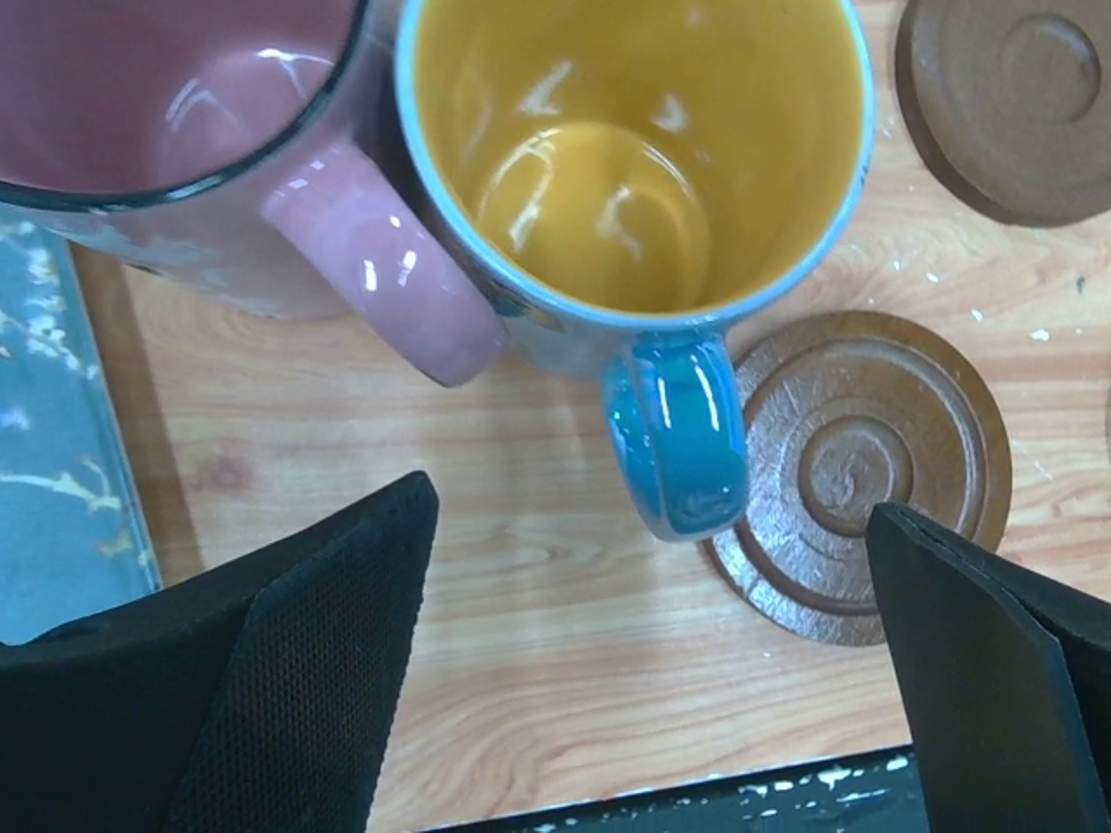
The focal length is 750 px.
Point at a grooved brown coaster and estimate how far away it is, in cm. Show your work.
Pixel: (872, 417)
Endpoints: (835, 642), (895, 318)
Size in pixels = √((895 - 835)² + (642 - 318)²) = 330 px
Physical size ≈ 10.9 cm
Depth = focal length · physical size / size in pixels = 750 · 10.9 / 330 = 24.8 cm
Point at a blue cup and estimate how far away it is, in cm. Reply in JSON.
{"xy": [637, 134], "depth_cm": 22.1}
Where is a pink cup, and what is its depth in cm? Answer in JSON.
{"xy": [172, 125], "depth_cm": 21.3}
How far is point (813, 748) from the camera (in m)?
0.251
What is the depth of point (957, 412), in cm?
25.4
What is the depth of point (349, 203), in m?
0.125
